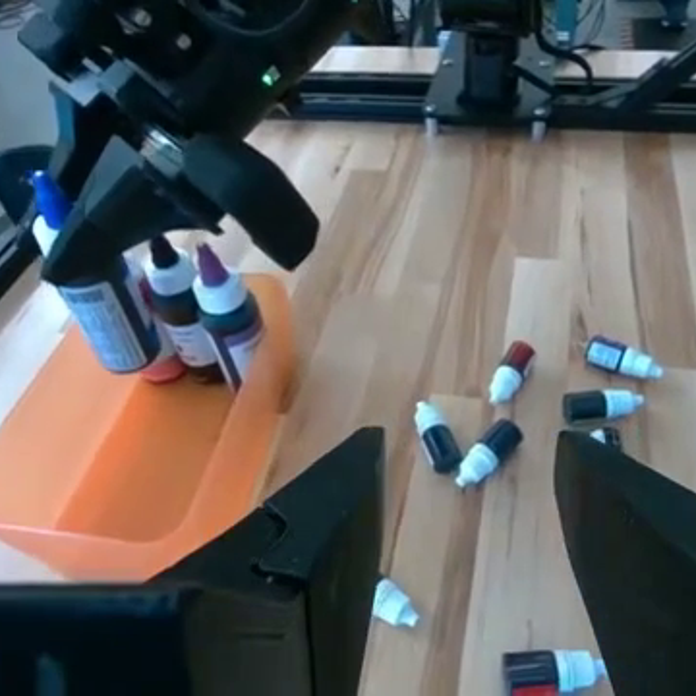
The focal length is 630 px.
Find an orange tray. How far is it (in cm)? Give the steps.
Location: (113, 476)
Edge pixels: (55, 354), (254, 495)
Span in the image = √((254 - 55)² + (495 - 354)²) = 244 px
Actual span ≈ 15.3 cm
Distance = focal length · actual span / span in the image = 630 · 15.3 / 244 = 39.5 cm
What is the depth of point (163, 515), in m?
0.366
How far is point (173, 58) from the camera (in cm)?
25.8
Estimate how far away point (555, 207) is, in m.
0.543
